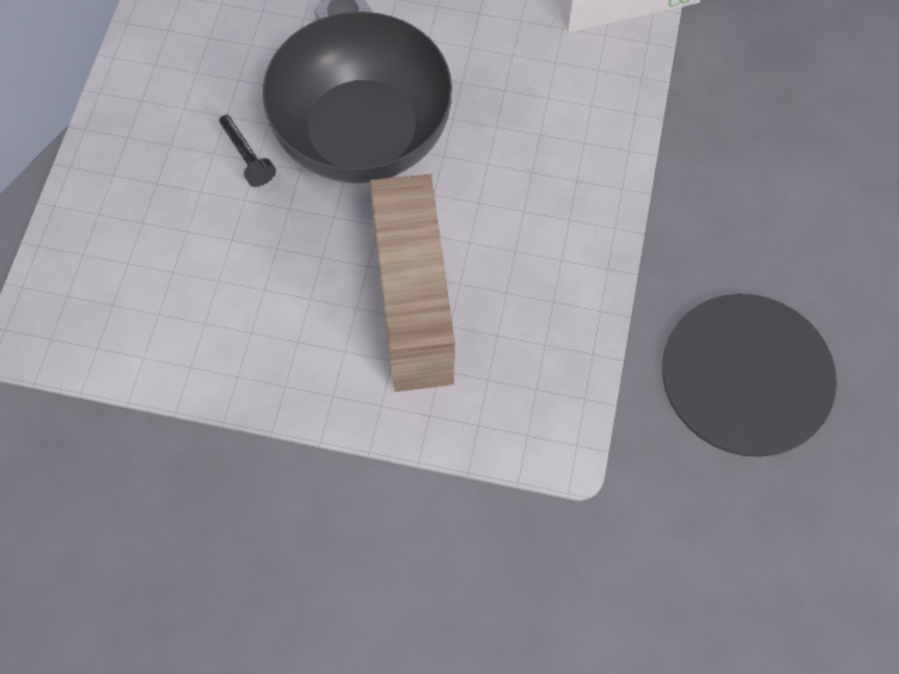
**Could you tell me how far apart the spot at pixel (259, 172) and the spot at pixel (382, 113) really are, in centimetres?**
9.0

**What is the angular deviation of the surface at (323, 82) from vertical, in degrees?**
55

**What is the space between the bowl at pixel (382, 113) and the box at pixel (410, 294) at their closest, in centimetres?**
2.1

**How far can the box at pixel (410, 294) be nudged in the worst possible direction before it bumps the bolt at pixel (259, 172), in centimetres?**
7.3

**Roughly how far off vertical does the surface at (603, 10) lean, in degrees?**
0

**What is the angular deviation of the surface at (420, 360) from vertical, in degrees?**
0

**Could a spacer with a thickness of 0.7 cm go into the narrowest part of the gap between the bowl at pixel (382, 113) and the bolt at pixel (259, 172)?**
yes

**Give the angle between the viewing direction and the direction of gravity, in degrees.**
23

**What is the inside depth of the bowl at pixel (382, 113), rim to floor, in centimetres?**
3.9

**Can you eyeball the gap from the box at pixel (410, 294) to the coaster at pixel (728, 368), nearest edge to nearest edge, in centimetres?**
12.0

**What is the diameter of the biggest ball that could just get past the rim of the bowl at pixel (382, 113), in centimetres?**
11.1

